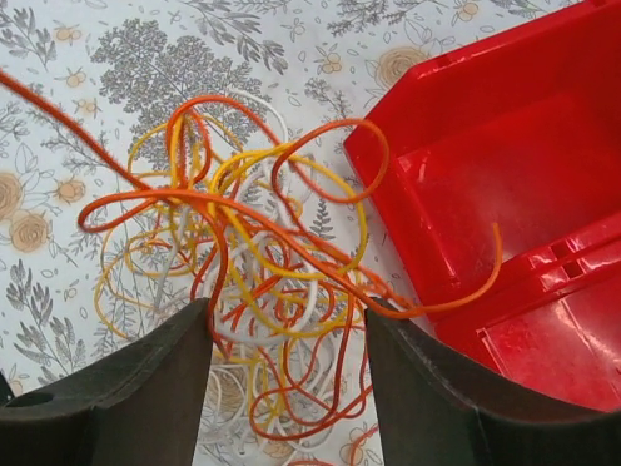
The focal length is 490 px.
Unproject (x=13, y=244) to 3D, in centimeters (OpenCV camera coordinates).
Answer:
(-20.3, 0.8, 32.6)

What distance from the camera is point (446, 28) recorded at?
361mm

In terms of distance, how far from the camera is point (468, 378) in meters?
0.086

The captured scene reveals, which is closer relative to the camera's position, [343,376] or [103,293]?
[343,376]

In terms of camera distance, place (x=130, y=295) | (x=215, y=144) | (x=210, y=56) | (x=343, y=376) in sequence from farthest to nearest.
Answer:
(x=210, y=56)
(x=215, y=144)
(x=130, y=295)
(x=343, y=376)

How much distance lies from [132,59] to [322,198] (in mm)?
187

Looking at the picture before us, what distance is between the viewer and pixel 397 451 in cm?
9.9

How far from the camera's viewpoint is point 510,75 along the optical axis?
28.6 cm

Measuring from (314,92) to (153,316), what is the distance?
0.618 feet

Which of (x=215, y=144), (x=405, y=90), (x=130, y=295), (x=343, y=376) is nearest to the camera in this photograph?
(x=405, y=90)

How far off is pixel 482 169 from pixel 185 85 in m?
0.216

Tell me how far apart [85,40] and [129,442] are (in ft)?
1.279

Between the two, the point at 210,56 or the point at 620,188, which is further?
the point at 210,56

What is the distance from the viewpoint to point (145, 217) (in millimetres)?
326

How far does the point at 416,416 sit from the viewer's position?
0.084m

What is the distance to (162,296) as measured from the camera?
307mm

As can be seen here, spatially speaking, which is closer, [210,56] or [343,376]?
[343,376]

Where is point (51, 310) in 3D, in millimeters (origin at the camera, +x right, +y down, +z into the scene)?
(-167, 50, 309)

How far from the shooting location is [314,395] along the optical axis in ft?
0.922

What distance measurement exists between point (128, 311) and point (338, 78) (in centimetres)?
21.4

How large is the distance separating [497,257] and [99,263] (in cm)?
24.6

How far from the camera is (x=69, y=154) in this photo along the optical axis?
0.347m

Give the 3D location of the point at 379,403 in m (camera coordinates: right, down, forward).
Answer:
(0.017, 0.042, 0.121)
